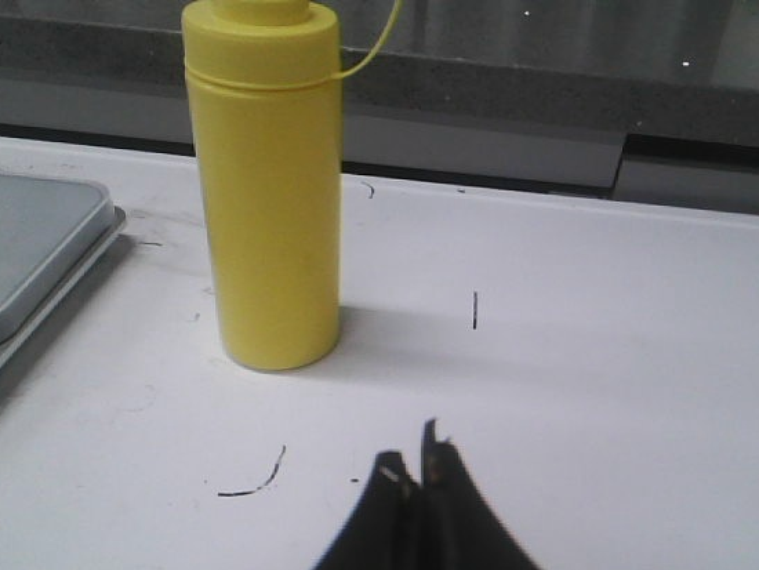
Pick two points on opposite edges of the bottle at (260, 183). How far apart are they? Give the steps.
True size ≈ 5.9 cm
Edges: (202, 186), (339, 179)
Size in the image = √((339 − 202)² + (186 − 179)²) = 137 px
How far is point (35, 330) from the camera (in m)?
0.355
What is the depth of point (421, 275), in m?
0.426
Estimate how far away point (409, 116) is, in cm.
50.3
